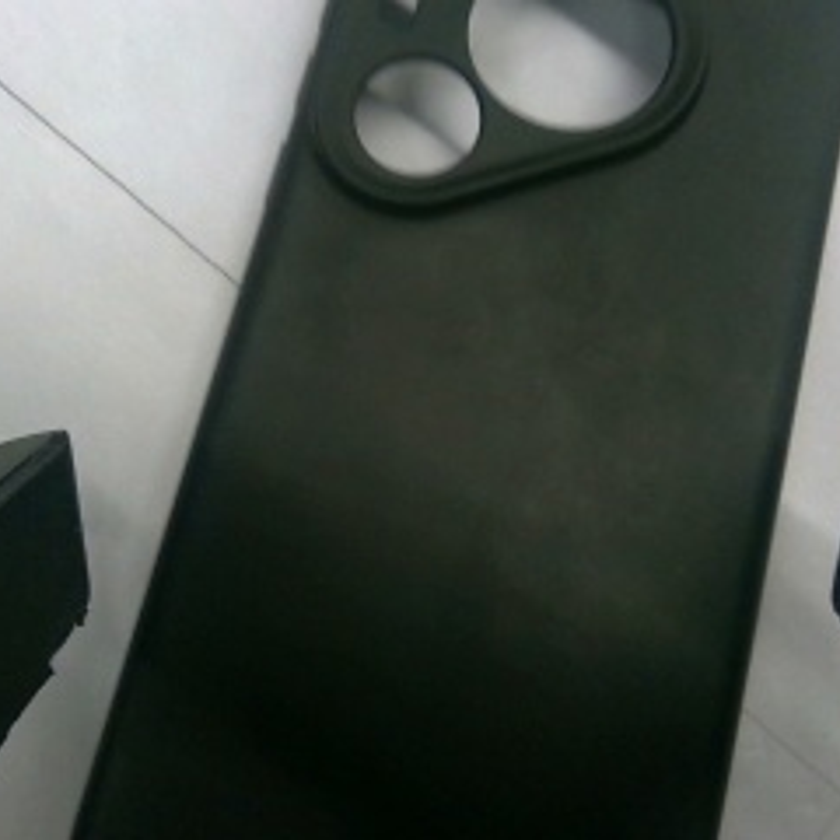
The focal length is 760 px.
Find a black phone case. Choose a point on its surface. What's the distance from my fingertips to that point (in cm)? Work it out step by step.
Where the fingertips would meet: at (447, 463), depth ≈ 11.2 cm
Black phone case: at (435, 659), depth ≈ 10.1 cm
Forward = object depth - fingertip depth = 10.1 - 11.2 = -1.1 cm
Right of the fingertips ≈ -0.2 cm
Down from the fingertips ≈ 2.6 cm
Total distance = √(forward² + right² + down²) = √((-1.1)² + (-0.2)² + 2.6²) = 2.8 cm
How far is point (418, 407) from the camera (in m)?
0.104
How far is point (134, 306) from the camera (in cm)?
11.4
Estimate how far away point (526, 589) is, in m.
0.102
